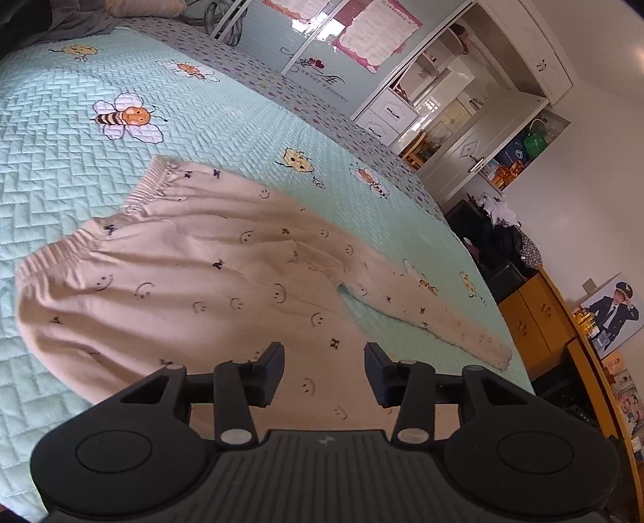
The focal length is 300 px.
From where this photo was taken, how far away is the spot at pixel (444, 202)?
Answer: The camera is 2623mm from the spot at pixel (444, 202).
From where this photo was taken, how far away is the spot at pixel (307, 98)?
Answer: The camera is 1196mm from the spot at pixel (307, 98).
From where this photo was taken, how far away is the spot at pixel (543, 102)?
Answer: The camera is 1899mm from the spot at pixel (543, 102).
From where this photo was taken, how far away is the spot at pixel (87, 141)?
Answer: The camera is 238mm from the spot at pixel (87, 141).
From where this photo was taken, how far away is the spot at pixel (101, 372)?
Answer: The camera is 138mm from the spot at pixel (101, 372).
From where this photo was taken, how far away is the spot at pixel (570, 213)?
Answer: The camera is 1696mm from the spot at pixel (570, 213).
